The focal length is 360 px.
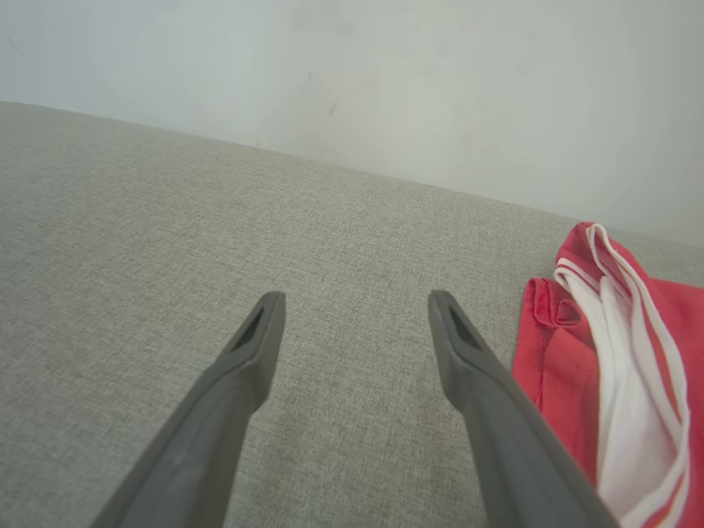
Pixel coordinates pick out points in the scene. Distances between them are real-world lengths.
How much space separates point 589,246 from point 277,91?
1.406 ft

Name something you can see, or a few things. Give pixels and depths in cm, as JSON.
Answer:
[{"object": "pale wall", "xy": [411, 74], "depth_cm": 40.7}]

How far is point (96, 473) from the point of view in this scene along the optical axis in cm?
11.3

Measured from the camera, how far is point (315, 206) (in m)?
0.247

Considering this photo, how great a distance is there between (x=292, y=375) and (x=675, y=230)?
0.490 metres

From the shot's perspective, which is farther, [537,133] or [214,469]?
[537,133]

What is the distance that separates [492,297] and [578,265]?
0.043m

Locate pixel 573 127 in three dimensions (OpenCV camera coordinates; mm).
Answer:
(243, -150, 381)

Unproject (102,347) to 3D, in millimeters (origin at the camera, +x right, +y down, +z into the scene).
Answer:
(-100, 34, 146)

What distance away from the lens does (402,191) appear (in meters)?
0.291

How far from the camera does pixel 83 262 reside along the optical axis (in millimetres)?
182

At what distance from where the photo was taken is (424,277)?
0.632 ft

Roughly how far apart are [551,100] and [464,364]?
40.4 centimetres

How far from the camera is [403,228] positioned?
0.763ft

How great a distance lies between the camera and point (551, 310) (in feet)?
0.553

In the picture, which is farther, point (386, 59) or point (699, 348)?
point (386, 59)

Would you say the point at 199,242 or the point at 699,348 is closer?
the point at 699,348

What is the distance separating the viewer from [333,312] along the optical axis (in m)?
0.168
